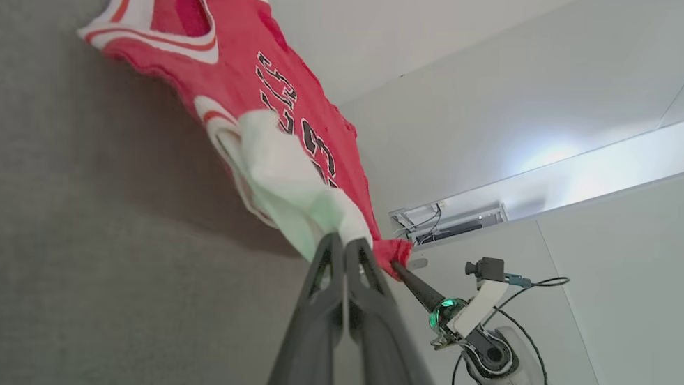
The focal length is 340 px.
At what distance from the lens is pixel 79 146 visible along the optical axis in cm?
14.3

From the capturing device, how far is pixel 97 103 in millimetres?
154

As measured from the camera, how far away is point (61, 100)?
14.0 centimetres

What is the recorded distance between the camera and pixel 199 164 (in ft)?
0.655

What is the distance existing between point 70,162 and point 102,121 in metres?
0.026

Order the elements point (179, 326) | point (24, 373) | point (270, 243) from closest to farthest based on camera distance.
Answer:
1. point (24, 373)
2. point (179, 326)
3. point (270, 243)

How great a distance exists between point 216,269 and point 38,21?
0.139 meters

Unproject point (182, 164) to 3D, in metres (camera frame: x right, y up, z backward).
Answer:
(-0.087, 0.016, -0.188)

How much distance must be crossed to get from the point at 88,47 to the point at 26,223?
0.086 m

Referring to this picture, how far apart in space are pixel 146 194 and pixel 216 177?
0.049 meters

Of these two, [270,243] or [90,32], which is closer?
[90,32]

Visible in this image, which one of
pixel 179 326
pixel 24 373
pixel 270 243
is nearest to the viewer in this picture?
pixel 24 373

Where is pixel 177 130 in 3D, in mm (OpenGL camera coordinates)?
(-91, 35, -190)

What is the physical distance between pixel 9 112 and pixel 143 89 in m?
0.063

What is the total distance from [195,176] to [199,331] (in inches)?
3.27

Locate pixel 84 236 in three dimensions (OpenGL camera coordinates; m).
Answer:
(-0.104, -0.018, -0.137)

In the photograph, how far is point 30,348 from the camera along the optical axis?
117 millimetres

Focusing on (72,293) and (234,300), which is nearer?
(72,293)

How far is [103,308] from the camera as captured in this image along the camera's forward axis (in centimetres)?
14.0

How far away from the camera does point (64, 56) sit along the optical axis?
146 millimetres

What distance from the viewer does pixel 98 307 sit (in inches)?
5.45

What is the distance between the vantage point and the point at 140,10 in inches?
7.29
